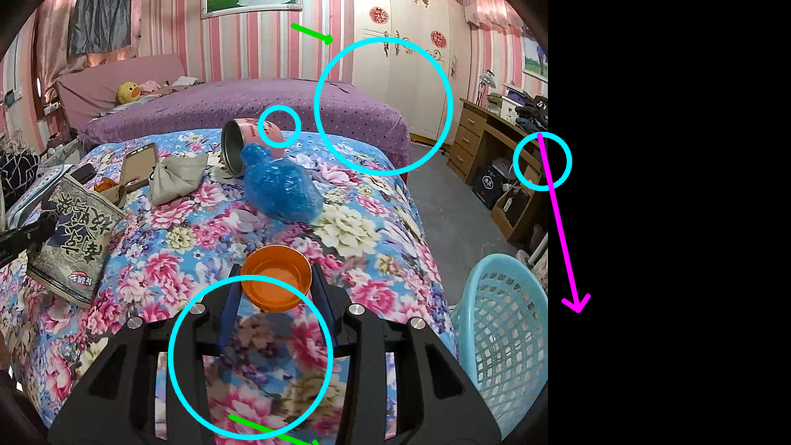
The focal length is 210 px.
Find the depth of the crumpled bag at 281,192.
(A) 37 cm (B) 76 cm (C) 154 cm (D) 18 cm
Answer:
D
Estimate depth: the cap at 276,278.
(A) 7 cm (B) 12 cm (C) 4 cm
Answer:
B
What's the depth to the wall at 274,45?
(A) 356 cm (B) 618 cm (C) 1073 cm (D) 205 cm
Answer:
D
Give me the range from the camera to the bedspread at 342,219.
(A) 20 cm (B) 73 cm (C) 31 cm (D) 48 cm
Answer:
A
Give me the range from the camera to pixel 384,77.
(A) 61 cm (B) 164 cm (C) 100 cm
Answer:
B
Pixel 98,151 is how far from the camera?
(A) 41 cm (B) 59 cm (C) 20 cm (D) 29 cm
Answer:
A
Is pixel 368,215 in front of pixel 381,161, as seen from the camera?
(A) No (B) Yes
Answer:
B
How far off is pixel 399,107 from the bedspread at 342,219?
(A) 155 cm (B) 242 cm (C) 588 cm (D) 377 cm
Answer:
B
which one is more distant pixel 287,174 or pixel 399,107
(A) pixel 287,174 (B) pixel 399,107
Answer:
B
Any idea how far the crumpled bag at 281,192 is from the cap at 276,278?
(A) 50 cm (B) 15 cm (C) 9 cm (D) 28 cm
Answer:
C
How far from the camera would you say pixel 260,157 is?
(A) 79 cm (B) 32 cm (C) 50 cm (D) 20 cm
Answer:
D
